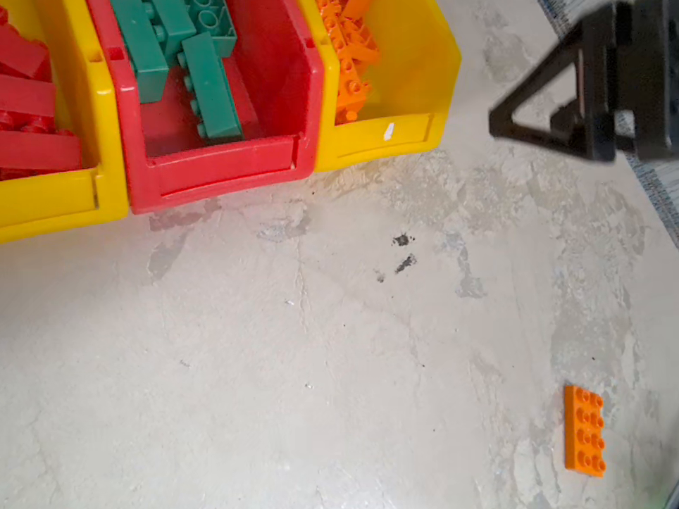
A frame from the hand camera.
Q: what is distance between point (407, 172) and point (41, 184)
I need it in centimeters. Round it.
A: 27 cm
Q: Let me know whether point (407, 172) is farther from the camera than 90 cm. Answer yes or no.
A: No
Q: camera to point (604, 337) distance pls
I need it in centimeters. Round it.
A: 46 cm
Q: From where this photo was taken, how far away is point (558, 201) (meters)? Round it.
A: 0.49 m
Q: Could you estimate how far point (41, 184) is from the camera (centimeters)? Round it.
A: 22 cm
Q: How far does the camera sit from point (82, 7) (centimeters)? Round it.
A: 22 cm
